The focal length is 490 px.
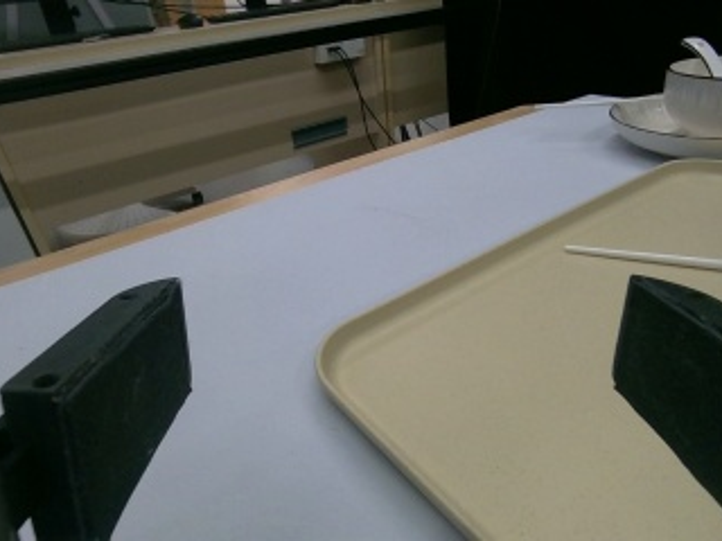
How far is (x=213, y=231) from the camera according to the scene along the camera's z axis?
0.40m

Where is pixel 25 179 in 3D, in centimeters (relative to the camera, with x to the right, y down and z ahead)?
(-80.4, -21.9, 113.7)

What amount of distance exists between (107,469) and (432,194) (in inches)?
15.06

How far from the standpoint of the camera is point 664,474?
174 mm

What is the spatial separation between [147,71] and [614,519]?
1.13 meters

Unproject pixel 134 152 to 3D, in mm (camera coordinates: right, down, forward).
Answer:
(-587, -307, 1240)

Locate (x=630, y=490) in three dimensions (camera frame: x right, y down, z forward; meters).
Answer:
(0.093, 0.076, 0.170)

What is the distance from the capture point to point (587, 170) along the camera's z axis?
17.29 inches

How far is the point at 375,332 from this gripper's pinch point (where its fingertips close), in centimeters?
14.7

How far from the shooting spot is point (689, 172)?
40.0 cm

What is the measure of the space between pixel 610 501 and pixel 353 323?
0.439 ft

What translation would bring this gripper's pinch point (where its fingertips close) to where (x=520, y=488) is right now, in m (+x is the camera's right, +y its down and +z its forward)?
(0.049, 0.071, 0.062)

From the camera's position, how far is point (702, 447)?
0.250 feet

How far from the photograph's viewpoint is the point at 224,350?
0.26 metres

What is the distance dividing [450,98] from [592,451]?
1.51 meters

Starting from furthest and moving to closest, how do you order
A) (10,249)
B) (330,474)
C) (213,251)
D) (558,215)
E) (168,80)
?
(168,80) → (10,249) → (213,251) → (558,215) → (330,474)

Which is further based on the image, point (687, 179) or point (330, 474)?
point (687, 179)

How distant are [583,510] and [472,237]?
210mm

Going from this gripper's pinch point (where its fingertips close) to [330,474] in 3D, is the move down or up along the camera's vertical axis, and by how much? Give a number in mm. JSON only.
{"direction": "down", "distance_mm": 72}

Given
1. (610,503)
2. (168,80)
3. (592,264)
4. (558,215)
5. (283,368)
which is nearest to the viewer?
(610,503)

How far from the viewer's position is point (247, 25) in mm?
1188

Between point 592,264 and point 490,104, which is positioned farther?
point 490,104

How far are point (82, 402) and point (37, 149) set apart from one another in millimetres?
1324

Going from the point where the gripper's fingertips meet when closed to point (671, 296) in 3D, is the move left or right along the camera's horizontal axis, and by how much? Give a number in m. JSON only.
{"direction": "right", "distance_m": 0.045}

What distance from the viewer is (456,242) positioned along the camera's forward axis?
1.127 feet

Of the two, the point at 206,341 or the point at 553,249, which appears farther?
the point at 553,249

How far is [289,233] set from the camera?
0.38 meters
